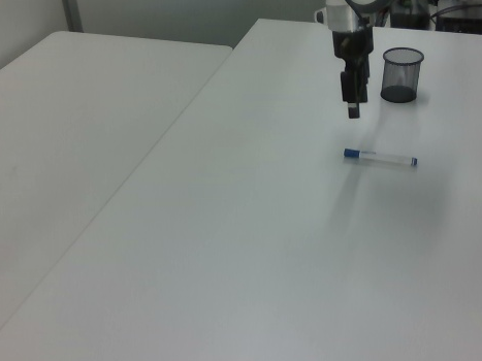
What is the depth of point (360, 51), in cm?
117.4
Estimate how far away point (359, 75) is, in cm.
120.5
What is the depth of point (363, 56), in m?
1.180
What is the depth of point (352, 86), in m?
1.177
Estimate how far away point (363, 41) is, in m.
1.168
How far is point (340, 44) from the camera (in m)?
1.182
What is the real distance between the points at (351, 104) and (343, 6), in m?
0.188
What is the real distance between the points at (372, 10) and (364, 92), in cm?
27.1
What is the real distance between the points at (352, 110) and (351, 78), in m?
0.075
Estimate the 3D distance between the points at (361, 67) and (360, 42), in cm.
5.5
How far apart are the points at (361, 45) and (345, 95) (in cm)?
9.5
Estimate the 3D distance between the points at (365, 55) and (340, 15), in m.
0.091
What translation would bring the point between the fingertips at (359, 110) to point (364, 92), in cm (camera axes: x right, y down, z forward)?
1.4, -4.0, 1.4
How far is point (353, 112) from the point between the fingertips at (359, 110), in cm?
5.2
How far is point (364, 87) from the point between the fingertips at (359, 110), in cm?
5.2
